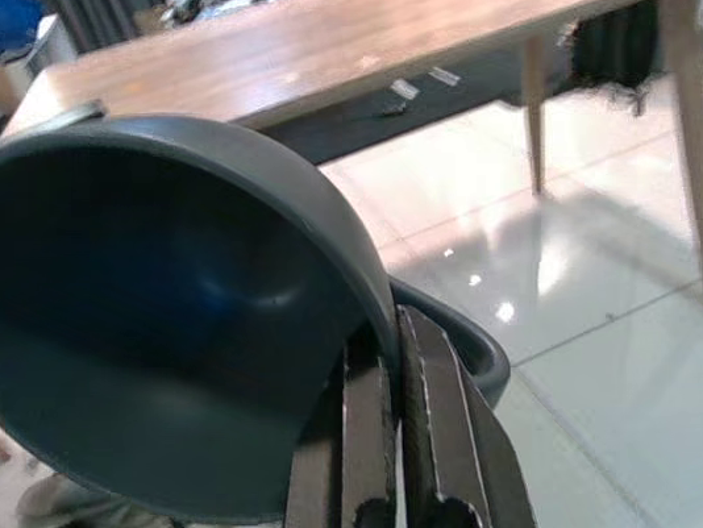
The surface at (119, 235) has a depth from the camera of 11.8 cm.
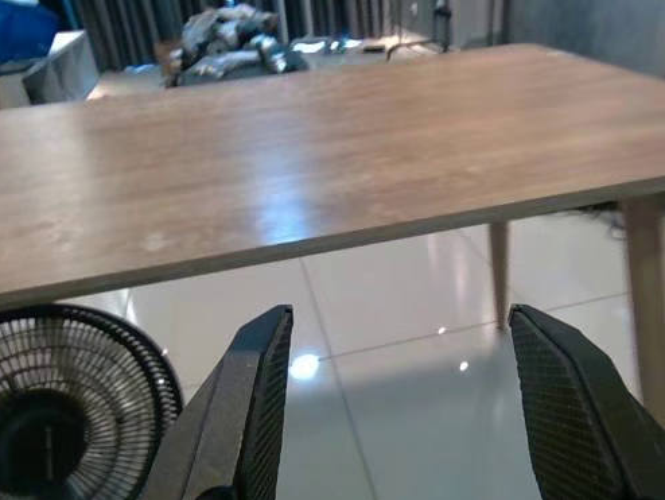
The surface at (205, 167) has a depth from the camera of 56.5 cm.
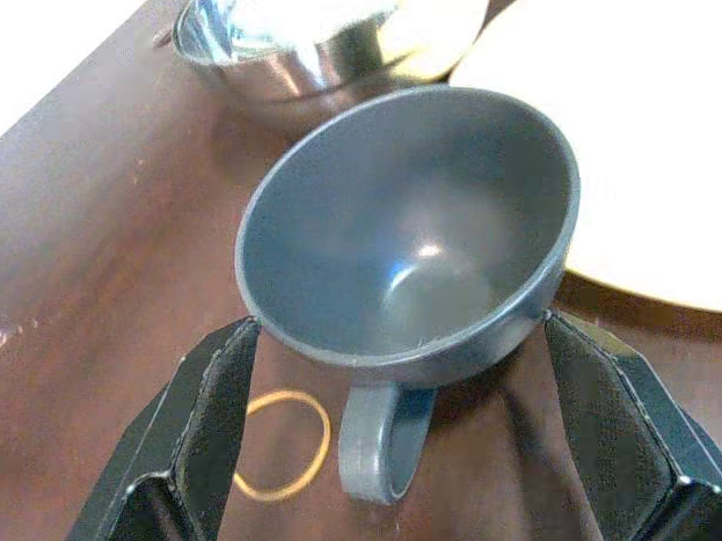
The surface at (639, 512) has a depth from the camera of 7.1 cm.
